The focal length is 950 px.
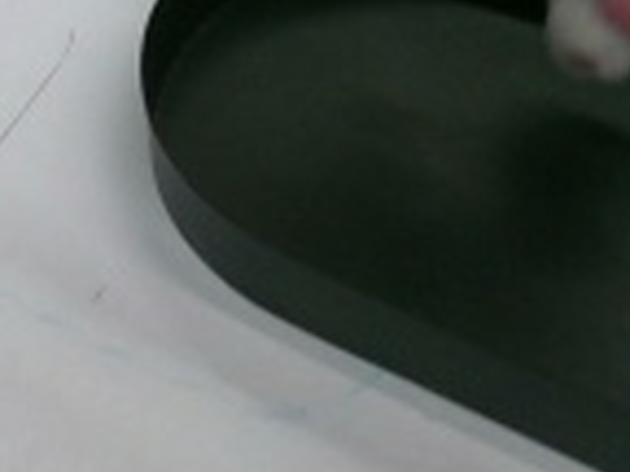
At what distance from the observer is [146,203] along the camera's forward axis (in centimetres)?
26.3

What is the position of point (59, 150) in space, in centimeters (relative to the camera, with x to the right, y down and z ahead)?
(-7.5, -2.5, 27.1)

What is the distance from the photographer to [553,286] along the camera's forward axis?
0.257m

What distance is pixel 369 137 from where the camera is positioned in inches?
11.11

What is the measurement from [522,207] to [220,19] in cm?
10.8

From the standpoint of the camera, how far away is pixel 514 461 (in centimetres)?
22.8

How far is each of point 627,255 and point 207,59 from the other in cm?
13.1

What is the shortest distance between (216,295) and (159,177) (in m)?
0.035

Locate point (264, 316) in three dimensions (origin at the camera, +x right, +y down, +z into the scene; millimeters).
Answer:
(-14, 21, 245)

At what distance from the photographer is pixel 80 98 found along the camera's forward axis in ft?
0.930

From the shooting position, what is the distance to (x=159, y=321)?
24.1 cm

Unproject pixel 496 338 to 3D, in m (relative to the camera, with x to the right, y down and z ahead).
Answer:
(0.043, 0.026, 0.246)

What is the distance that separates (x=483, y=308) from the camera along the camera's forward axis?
25.1 cm

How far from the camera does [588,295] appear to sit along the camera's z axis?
0.842 ft

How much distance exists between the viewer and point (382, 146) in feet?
0.920
